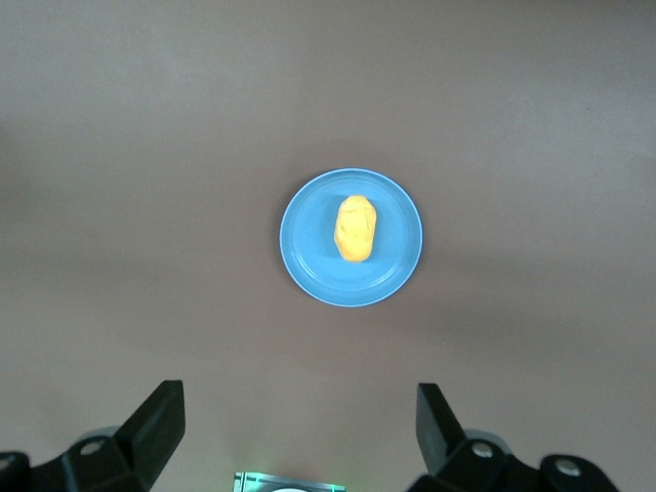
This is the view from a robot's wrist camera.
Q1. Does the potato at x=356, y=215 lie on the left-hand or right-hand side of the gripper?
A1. Easy: right.

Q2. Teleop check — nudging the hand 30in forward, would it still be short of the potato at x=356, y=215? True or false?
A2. false

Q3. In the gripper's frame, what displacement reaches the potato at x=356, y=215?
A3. It's 1.8in right, 2.4in up and 14.0in forward in the gripper's frame.

